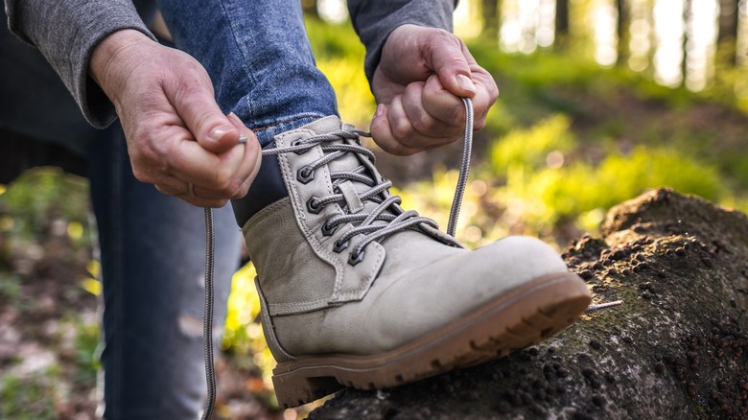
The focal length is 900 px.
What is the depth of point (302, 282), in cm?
76.8
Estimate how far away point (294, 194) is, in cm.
78.0
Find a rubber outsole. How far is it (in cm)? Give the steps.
Location: (442, 344)
Edge pixels: (278, 396), (589, 295)
Span in the image = sqrt((589 - 278)^2 + (396 - 295)^2) = 327 px
Real span ≈ 23.8 cm
Depth = focal length * real span / span in the image = 900 * 23.8 / 327 = 65.5 cm
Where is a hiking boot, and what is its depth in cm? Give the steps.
Location: (384, 277)
Edge pixels: (245, 225), (550, 335)
Span in the image = sqrt((550 - 245)^2 + (335 - 225)^2) = 324 px
Real span ≈ 26.8 cm
Depth = focal length * real span / span in the image = 900 * 26.8 / 324 = 74.4 cm
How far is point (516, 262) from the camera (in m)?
0.66
